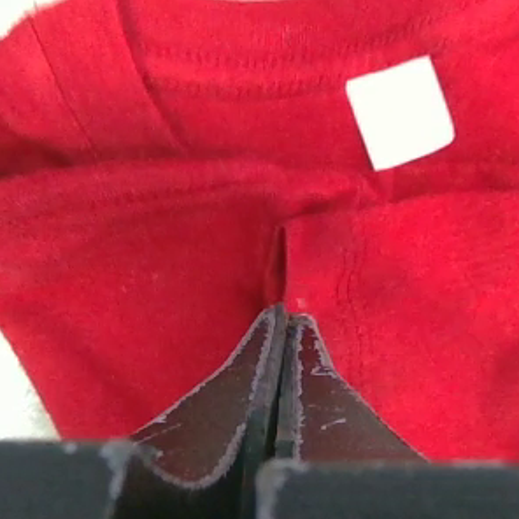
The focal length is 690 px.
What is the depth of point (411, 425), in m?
0.202
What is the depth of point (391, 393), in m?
0.197
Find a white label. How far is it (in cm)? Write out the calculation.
Position in the image: (400, 113)
Endpoints: (387, 70), (416, 158)
Size in pixels = sqrt((416 - 387)^2 + (158 - 70)^2) = 93 px
Real size ≈ 2.7 cm
Depth = focal length * real size / size in pixels = 690 * 2.7 / 93 = 20.0 cm
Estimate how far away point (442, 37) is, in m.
0.201
